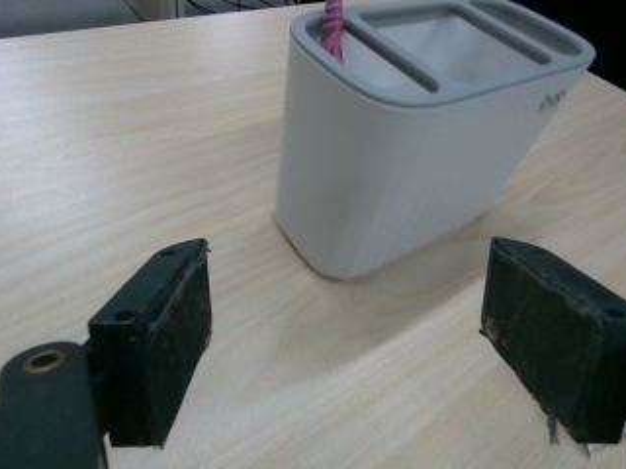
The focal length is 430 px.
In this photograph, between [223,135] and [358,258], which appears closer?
[358,258]

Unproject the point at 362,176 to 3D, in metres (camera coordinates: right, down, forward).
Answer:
(0.021, -0.024, 0.177)

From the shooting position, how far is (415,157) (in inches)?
6.81

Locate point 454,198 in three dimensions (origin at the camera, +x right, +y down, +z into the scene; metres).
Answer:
(0.077, -0.020, 0.231)

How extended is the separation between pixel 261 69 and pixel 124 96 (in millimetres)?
120

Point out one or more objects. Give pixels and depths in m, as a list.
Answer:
- toothbrush (333, 30): 0.179 m
- holder (419, 126): 0.159 m

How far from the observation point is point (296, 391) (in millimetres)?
188

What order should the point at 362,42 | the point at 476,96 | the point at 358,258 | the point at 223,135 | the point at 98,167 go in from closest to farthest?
the point at 476,96
the point at 362,42
the point at 358,258
the point at 98,167
the point at 223,135

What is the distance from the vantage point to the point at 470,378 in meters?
0.21

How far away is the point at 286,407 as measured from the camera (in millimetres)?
182

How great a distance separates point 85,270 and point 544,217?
29.3 cm

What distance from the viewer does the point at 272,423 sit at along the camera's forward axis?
17.7 cm

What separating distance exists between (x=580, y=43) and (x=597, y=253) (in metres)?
0.14

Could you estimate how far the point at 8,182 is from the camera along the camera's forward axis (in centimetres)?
24.1

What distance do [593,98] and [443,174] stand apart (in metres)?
0.37

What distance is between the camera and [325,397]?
18.8cm

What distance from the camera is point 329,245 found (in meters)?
0.21

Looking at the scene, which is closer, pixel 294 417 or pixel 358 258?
pixel 294 417
